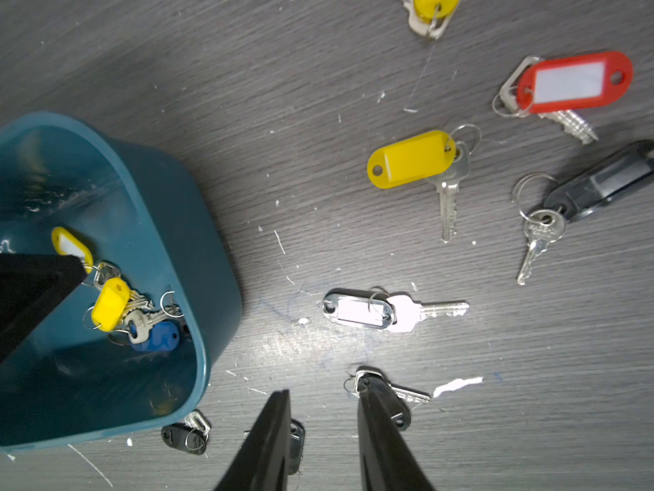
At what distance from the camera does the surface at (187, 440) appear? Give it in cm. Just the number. 24.4
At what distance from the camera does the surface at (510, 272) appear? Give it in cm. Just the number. 16.1
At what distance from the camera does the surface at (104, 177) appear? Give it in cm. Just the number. 19.9
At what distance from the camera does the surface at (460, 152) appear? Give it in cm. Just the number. 15.2
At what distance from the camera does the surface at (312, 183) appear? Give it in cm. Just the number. 17.7
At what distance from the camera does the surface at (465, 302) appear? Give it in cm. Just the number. 17.1
